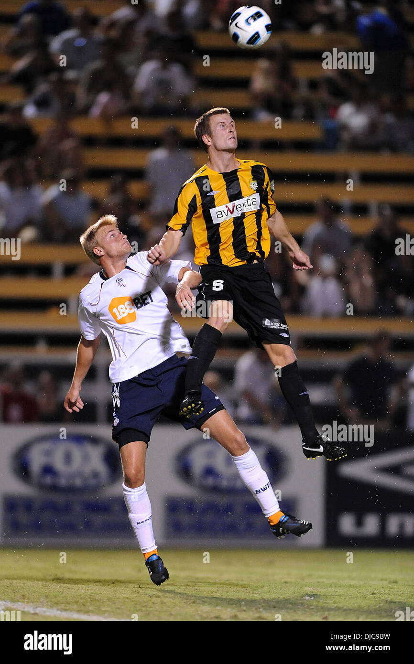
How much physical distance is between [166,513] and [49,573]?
6.60 ft

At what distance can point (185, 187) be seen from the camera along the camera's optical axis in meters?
6.03

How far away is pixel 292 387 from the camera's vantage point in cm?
618

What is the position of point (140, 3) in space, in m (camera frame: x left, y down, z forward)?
(0.98, -4.85, 12.82)

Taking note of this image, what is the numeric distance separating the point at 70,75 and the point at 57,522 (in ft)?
21.6

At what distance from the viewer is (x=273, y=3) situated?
523 inches

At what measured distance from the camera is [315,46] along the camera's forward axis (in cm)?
1341

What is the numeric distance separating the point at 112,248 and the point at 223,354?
149 inches

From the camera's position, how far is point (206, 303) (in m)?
6.16

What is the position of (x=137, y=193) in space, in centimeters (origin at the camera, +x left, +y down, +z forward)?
(90, -181, 1130)

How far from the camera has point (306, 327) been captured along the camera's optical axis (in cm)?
952

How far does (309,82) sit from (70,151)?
13.3ft

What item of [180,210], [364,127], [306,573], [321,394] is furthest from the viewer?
[364,127]

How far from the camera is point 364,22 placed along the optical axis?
12633 millimetres

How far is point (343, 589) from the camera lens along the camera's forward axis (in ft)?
22.6

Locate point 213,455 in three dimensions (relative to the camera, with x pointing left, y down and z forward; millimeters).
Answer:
(-75, 1349, 9453)

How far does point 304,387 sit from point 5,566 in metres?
3.47

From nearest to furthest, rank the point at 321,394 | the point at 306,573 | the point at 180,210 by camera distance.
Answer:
the point at 180,210, the point at 306,573, the point at 321,394

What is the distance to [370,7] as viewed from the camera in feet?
41.9

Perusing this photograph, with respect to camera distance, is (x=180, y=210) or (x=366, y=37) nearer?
(x=180, y=210)

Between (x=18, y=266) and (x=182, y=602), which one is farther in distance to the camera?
(x=18, y=266)

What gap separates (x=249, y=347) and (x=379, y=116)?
436 cm

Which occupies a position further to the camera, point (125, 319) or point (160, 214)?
point (160, 214)
